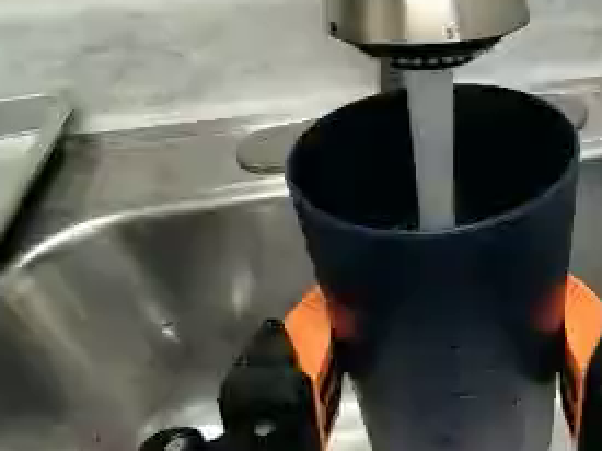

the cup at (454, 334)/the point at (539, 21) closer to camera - the cup at (454, 334)
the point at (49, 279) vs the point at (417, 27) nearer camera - the point at (417, 27)
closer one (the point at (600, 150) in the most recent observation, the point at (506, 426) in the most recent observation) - the point at (506, 426) in the most recent observation
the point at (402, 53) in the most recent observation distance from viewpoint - 4.7 inches
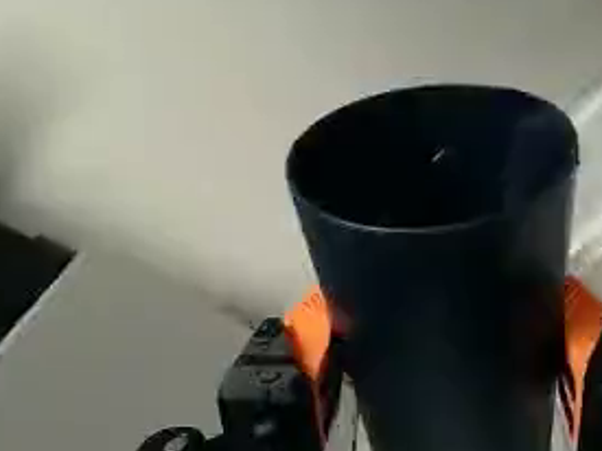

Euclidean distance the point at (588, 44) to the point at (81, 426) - 18.6 inches
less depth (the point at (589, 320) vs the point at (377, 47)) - the point at (589, 320)
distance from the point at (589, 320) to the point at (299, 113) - 14.9 inches
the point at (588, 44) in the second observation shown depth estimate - 15.3 inches
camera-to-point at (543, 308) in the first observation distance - 4.4 inches
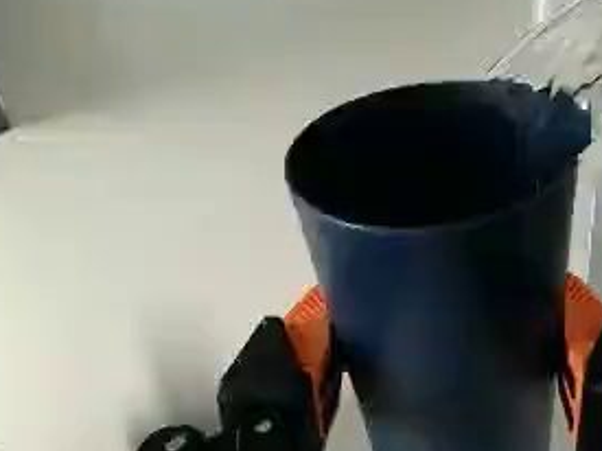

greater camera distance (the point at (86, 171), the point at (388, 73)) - the point at (86, 171)
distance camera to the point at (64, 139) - 19.9 inches
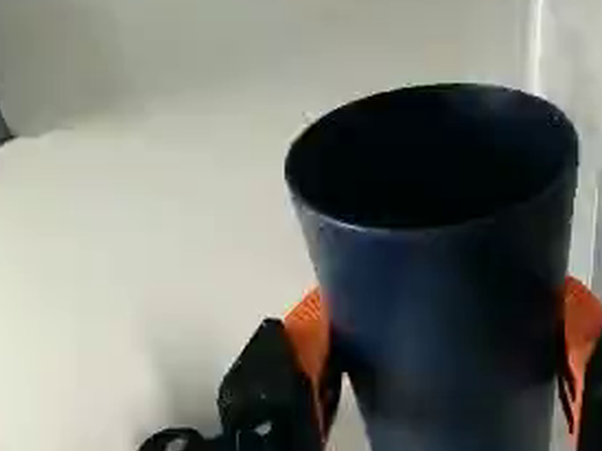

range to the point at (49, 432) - 26.5 inches
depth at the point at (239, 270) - 21.7 inches
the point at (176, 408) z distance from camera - 25.4 inches
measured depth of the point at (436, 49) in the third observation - 16.8 inches
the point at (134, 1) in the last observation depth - 17.4 inches
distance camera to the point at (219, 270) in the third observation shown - 21.9 inches
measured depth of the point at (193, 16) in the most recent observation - 17.4 inches
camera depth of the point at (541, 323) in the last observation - 4.5 inches
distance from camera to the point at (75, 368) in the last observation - 24.8 inches
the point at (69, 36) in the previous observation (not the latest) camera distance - 18.2 inches
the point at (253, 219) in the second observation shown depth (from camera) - 22.0 inches
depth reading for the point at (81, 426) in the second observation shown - 16.2 inches
